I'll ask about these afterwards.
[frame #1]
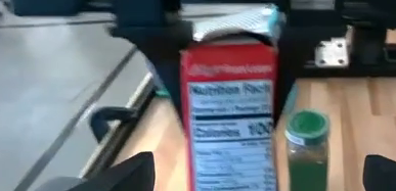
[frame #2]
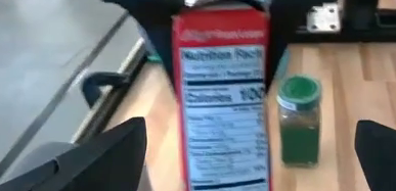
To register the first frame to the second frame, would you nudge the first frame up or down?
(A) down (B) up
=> (B)
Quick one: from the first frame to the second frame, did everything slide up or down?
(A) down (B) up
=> (B)
